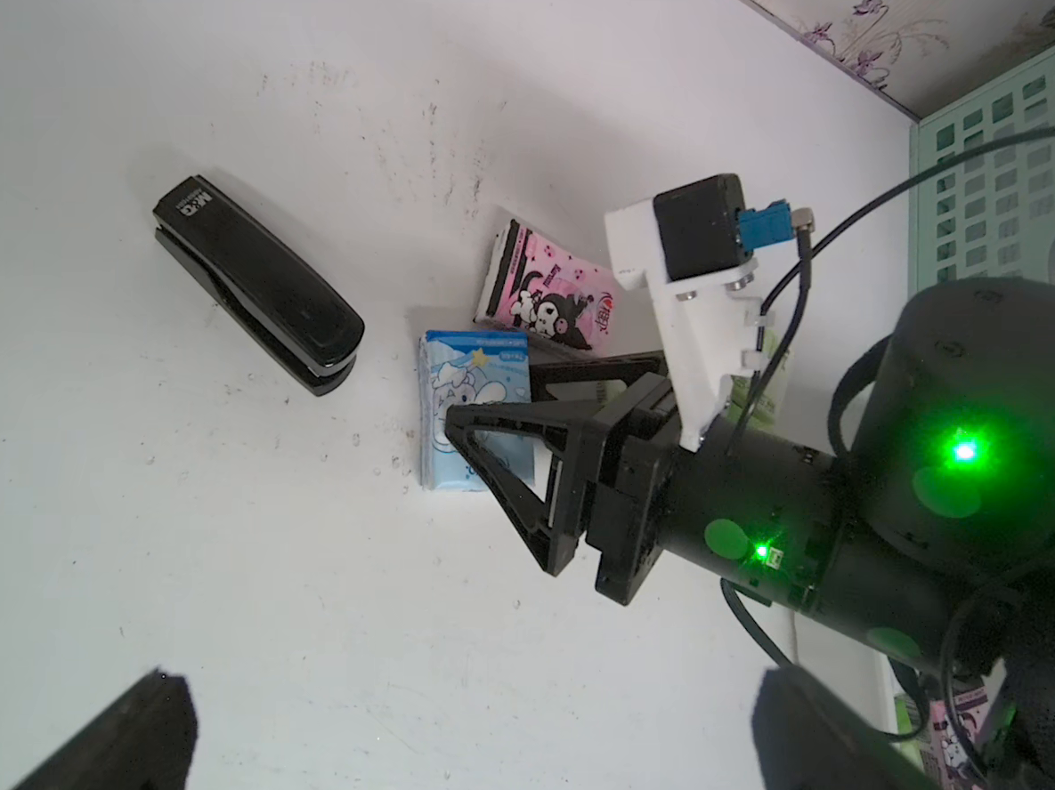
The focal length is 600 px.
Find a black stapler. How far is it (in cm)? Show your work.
Location: (259, 286)
Edges: (169, 191), (351, 370)
Apparent size = sqrt((351 - 169)^2 + (370 - 191)^2) = 255 px
Physical size ≈ 10.5 cm
Depth = focal length * physical size / apparent size = 600 * 10.5 / 255 = 24.7 cm
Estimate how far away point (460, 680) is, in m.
0.289
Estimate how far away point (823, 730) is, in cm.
7.9
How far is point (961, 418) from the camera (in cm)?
15.3
